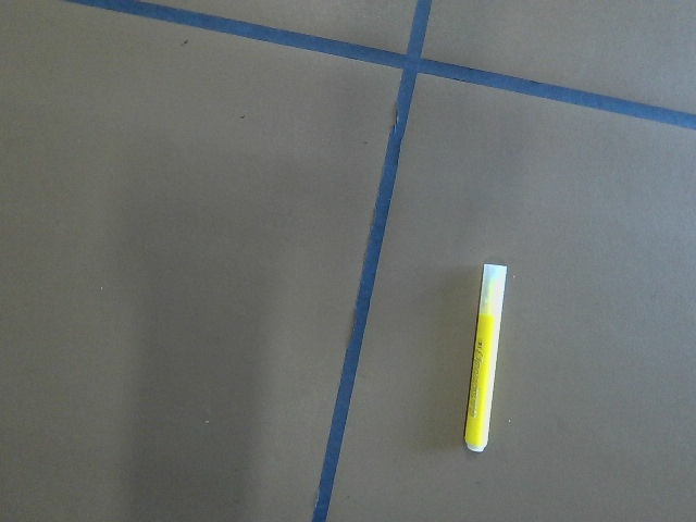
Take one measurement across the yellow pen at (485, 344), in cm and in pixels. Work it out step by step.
Physical span: about 13.3 cm
Edge pixels: (474, 450), (495, 264)
Apparent span = sqrt((495 - 474)^2 + (450 - 264)^2) = 187 px
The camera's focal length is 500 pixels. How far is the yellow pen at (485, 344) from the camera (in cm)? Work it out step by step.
Depth = focal length * physical span / apparent span = 500 * 13.3 / 187 = 35.6 cm
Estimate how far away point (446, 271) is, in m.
0.359
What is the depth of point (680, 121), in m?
0.358
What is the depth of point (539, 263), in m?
0.360
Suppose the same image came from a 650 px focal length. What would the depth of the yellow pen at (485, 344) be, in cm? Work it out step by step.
Depth = focal length * physical span / apparent span = 650 * 13.3 / 187 = 46.2 cm
